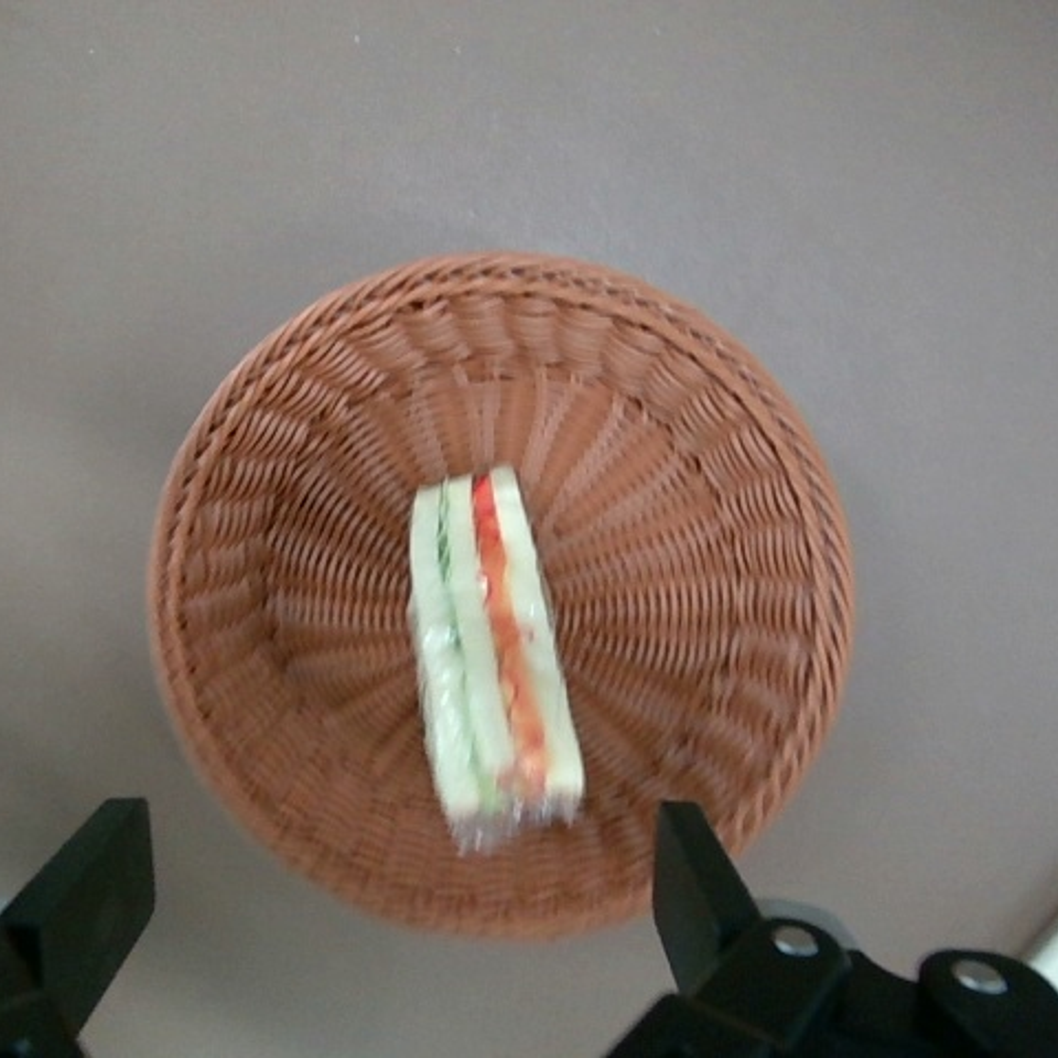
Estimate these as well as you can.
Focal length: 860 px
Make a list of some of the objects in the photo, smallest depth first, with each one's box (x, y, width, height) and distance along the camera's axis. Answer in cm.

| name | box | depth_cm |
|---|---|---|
| wrapped sandwich | [410, 467, 174, 384] | 28.9 |
| brown wicker basket | [150, 253, 703, 684] | 38.5 |

